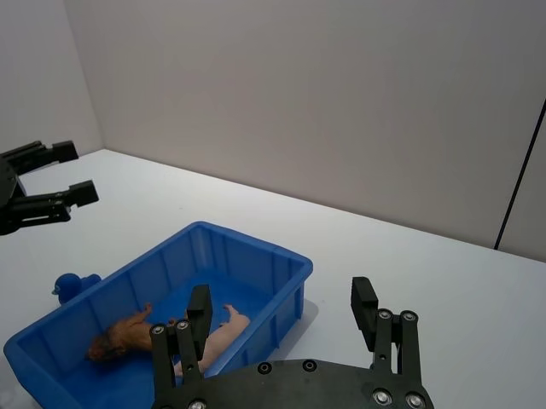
depth to the surface at (x=527, y=157) (cm): 41.2
depth to the surface at (x=357, y=331) (cm): 36.6
depth to the surface at (x=454, y=121) (cm): 43.8
